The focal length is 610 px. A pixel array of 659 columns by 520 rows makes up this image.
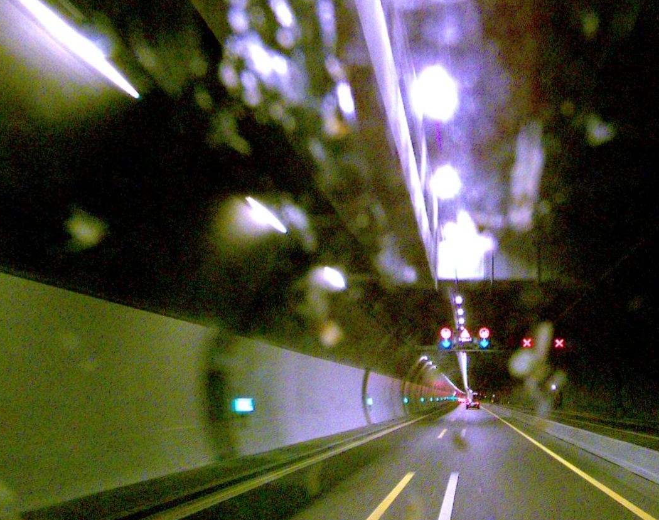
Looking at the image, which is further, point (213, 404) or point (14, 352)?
point (213, 404)

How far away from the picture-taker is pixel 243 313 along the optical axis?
15.8m

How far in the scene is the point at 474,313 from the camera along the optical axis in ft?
148

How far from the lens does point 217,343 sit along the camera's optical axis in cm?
1502

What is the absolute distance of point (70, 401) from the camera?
9.98 meters

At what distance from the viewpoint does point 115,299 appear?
433 inches

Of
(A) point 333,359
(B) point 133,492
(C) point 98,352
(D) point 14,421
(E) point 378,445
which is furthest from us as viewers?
(A) point 333,359

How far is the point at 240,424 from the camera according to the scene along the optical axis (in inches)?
629

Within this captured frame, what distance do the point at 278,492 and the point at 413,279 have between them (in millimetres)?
10971

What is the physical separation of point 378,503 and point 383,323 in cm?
2242

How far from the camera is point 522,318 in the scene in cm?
3896

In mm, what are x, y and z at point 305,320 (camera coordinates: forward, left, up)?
(20484, 675, -1950)

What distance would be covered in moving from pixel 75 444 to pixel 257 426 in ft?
25.2

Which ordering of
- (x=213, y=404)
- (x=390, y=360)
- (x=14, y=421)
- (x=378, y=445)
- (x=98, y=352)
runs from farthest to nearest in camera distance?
(x=390, y=360) > (x=378, y=445) > (x=213, y=404) > (x=98, y=352) > (x=14, y=421)

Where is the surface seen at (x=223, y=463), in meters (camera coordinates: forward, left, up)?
(13.70, 2.33, -4.42)

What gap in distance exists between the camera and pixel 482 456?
14.9 metres

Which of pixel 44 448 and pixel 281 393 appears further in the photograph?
pixel 281 393

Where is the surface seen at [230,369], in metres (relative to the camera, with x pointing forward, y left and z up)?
(15.82, 2.38, -2.69)

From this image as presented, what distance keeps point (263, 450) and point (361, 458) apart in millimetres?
3051

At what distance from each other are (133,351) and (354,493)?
15.7ft

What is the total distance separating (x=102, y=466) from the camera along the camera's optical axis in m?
10.2

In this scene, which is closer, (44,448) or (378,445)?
(44,448)

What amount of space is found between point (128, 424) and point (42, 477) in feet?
7.95
